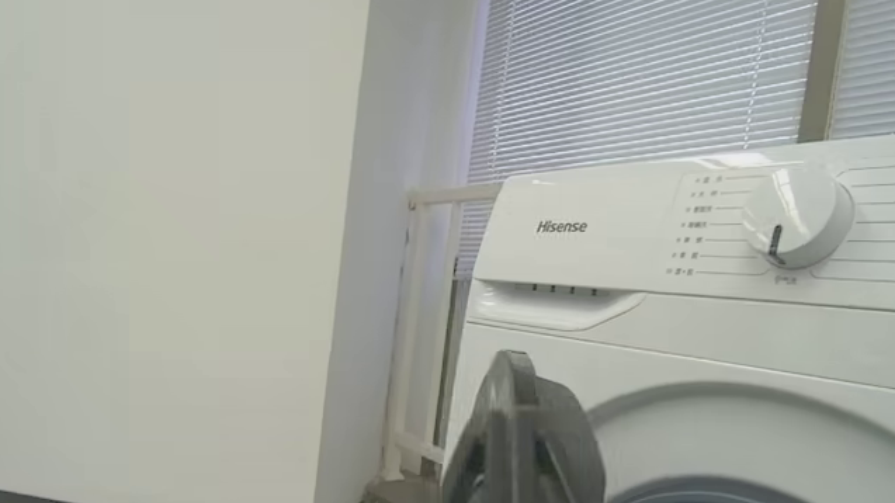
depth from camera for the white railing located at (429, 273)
181.9 centimeters.
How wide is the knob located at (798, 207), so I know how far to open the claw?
4.7 centimeters.
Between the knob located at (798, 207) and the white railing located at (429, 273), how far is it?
151.4 centimeters.
